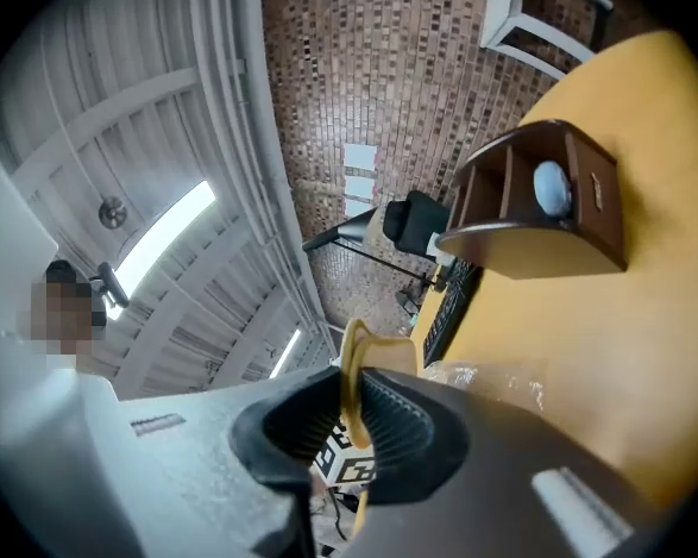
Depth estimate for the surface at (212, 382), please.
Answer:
Somewhere near 2297 millimetres.
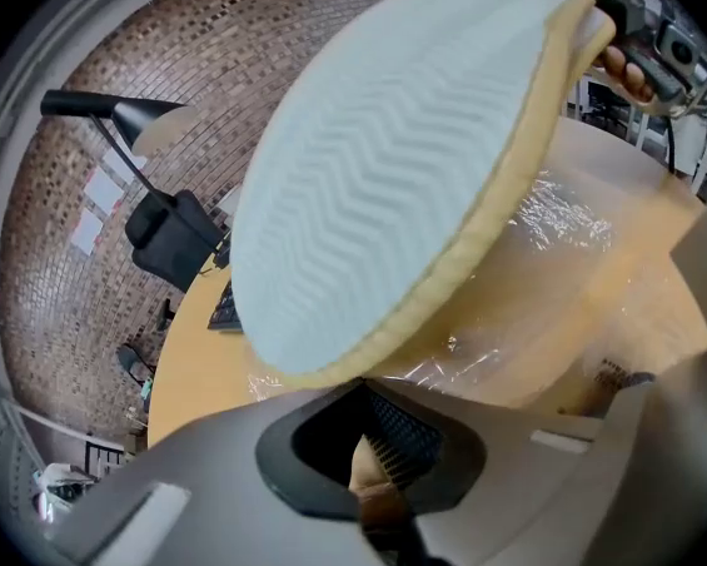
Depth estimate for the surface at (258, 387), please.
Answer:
Somewhere near 144 millimetres.
